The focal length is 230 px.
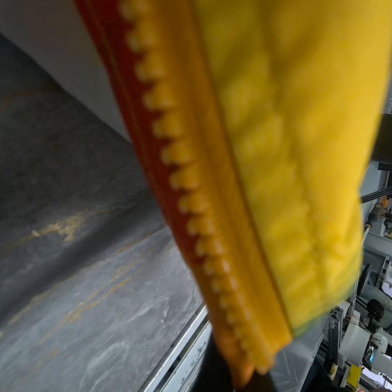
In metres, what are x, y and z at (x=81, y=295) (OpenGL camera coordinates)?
(-0.051, -0.042, -0.118)

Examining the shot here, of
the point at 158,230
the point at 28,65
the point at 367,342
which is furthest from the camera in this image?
the point at 367,342

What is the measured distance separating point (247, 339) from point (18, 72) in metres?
0.103

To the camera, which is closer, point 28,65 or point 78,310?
point 28,65

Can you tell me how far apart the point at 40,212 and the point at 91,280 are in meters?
0.039

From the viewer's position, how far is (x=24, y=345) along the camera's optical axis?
10.9cm

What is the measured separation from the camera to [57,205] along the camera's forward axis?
0.100 m

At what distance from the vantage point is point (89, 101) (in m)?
0.095

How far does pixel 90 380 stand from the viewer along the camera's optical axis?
13.6 cm

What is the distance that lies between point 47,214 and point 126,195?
3.0 cm

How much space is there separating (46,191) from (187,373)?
0.563 feet

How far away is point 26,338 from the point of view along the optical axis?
109 millimetres

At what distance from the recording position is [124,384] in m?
0.153

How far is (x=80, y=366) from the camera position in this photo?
0.423 feet

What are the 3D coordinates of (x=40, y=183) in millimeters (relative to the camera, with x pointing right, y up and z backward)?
(-55, 5, -95)

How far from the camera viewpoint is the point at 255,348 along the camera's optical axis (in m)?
0.063

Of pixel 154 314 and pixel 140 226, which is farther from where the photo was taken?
pixel 154 314
